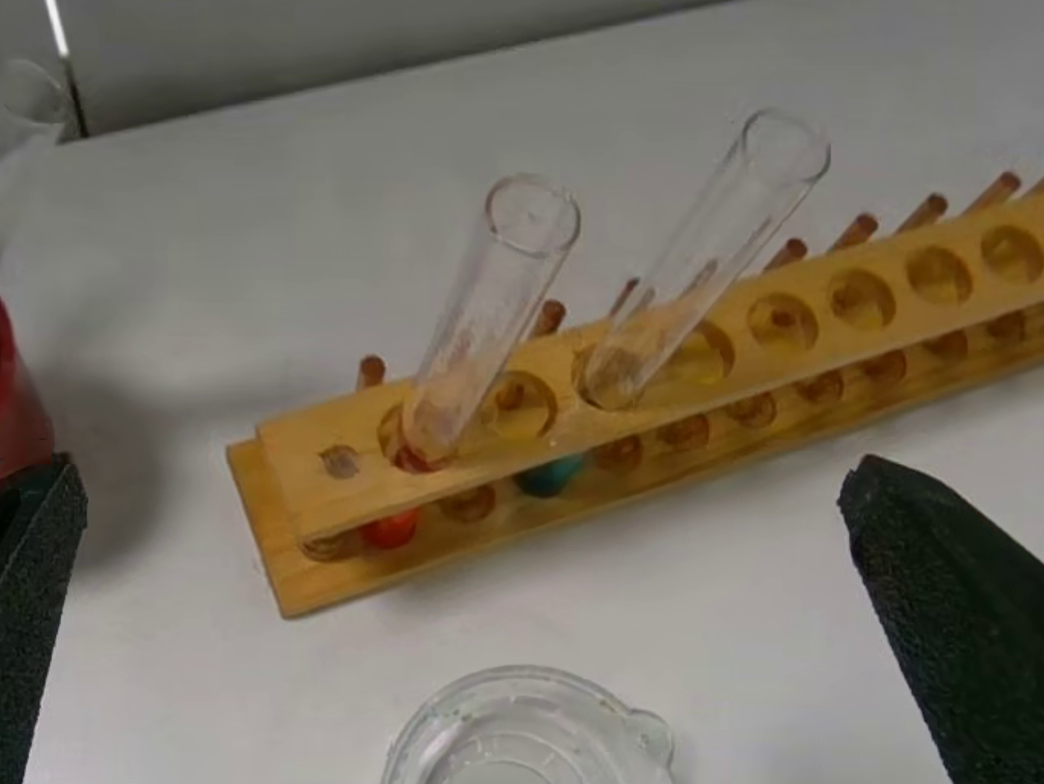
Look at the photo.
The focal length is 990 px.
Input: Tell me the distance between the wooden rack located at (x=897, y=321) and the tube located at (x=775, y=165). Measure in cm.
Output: 14 centimeters
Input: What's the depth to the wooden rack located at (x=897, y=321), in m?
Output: 0.30 meters
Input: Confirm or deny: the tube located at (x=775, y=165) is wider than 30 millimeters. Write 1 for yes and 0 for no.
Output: 0
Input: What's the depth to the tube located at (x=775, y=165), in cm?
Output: 19 centimeters
